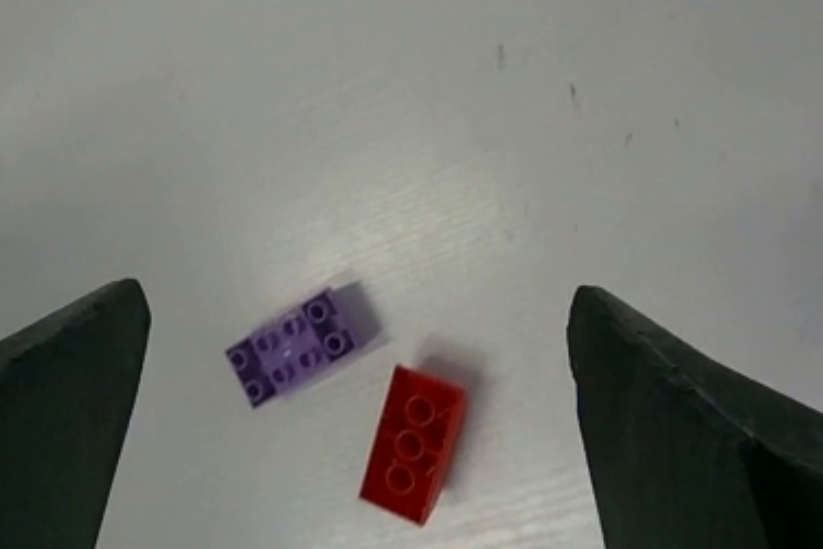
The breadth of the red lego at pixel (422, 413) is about 3.4 centimeters.
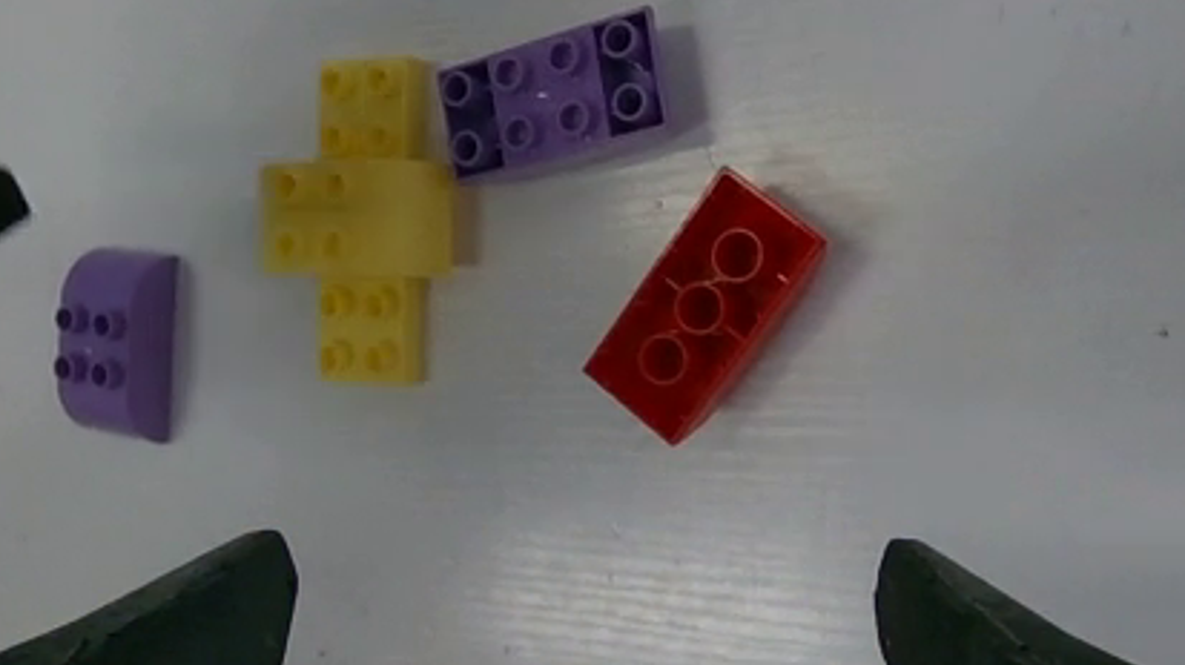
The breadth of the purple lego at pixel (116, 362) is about 3.7 centimeters.
